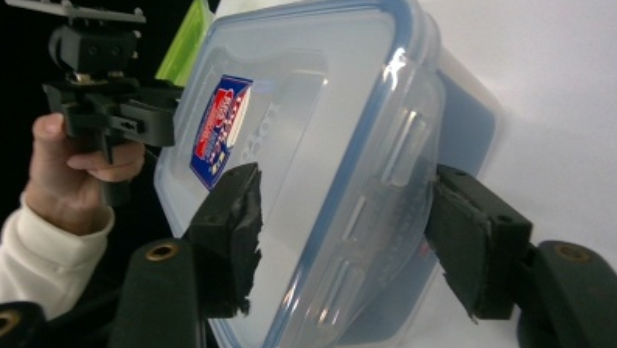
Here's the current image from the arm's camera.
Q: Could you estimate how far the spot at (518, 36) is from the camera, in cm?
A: 13.2cm.
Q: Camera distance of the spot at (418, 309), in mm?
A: 137mm.
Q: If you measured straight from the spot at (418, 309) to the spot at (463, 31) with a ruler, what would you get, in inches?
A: 4.9in.
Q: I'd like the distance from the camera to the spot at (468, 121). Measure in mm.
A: 118mm.
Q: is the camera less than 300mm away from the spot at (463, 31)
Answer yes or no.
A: Yes.
